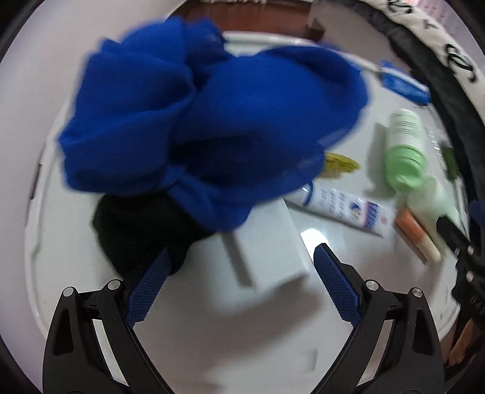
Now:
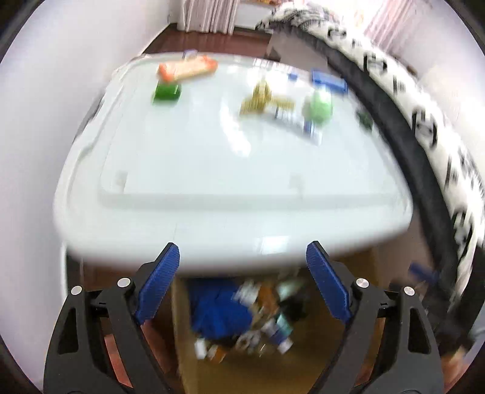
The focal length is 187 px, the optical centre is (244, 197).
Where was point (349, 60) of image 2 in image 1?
[424, 44]
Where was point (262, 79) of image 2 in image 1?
hidden
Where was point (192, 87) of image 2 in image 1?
hidden
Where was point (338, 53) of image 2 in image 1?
[406, 31]
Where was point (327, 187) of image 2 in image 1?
hidden
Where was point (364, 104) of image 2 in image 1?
[443, 116]
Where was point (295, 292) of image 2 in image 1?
hidden
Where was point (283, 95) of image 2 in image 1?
hidden
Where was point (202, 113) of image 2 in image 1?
hidden
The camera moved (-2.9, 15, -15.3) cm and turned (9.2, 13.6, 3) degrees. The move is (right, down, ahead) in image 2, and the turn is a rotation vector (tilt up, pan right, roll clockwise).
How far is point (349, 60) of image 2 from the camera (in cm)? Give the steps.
Match in image 1: (424, 44)
Lens distortion: too large to triangulate
Depth by eye ≈ 43.7 cm
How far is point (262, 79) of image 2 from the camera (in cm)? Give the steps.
Match in image 1: hidden, so can't triangulate
Depth by eye ≈ 35.2 cm
